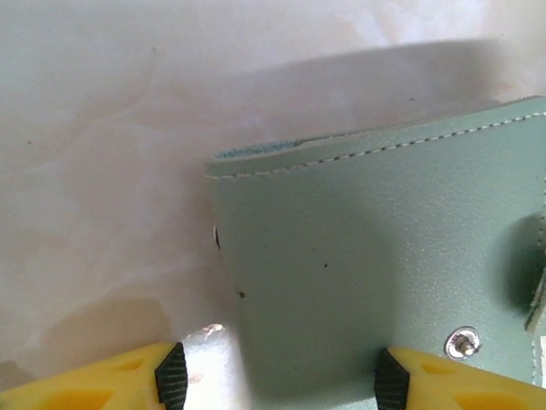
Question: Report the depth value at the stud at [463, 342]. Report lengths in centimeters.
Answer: 10 centimeters, roughly.

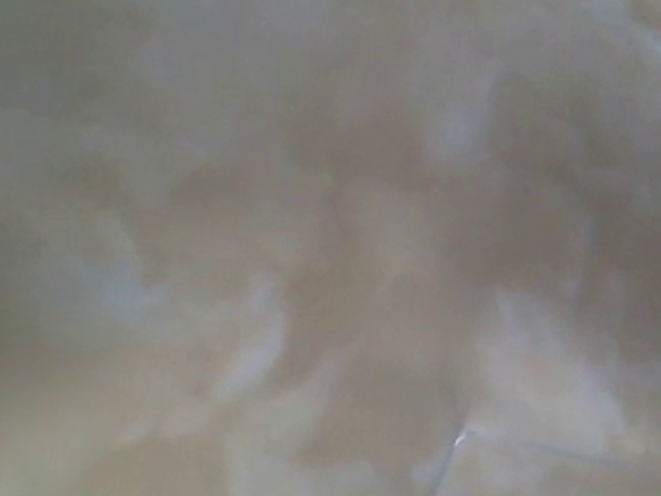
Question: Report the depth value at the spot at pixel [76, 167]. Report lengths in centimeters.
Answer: 12 centimeters, roughly.

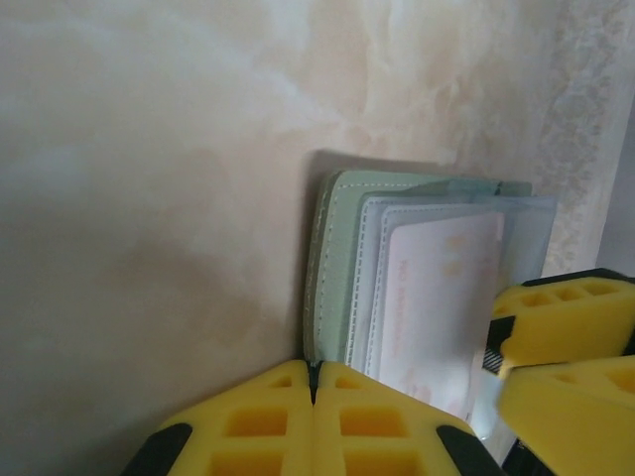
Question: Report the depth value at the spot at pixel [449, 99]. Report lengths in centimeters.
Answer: 12 centimeters, roughly.

